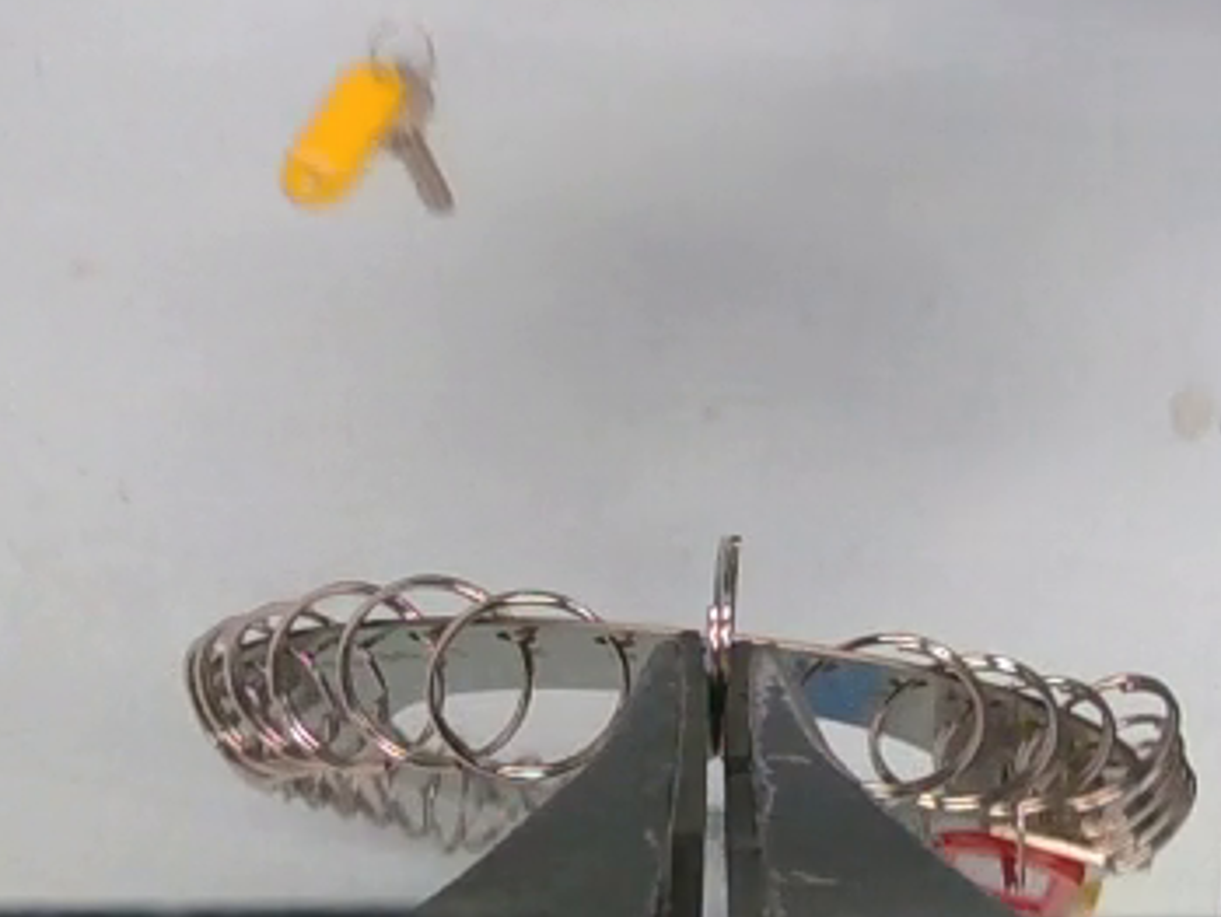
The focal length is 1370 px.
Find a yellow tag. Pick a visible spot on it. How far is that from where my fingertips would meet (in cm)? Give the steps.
Where the fingertips would meet: pixel (715, 677), depth ~ 14.9 cm
Yellow tag: pixel (365, 103), depth ~ 39.5 cm
Ahead = object depth - fingertip depth = 39.5 - 14.9 = 24.6 cm
Right of the fingertips ~ -10.5 cm
Down from the fingertips ~ -13.7 cm
Distance = sqrt(ahead**2 + right**2 + down**2) = sqrt(24.6**2 + (-10.5)**2 + (-13.7)**2) = 30.1 cm
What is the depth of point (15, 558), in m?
0.353
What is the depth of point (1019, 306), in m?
0.358
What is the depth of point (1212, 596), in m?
0.323
